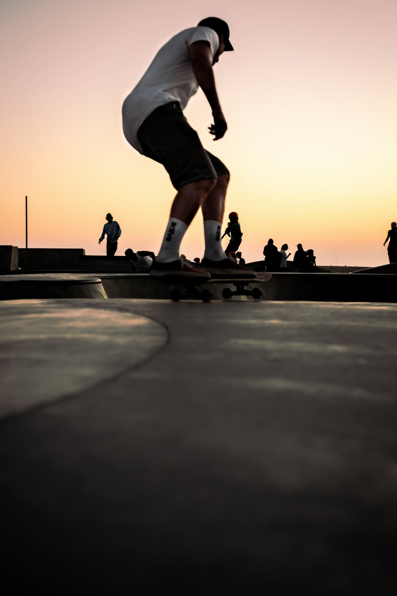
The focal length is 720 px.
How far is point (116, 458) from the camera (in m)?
1.85
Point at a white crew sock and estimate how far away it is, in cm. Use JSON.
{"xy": [172, 241], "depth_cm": 385.3}
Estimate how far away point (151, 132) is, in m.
3.88
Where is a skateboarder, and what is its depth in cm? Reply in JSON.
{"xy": [183, 144], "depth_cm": 380.5}
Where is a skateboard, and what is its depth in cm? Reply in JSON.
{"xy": [206, 293], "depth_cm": 392.4}
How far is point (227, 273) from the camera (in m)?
4.17
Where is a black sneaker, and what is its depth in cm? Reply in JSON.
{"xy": [177, 271], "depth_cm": 386.1}
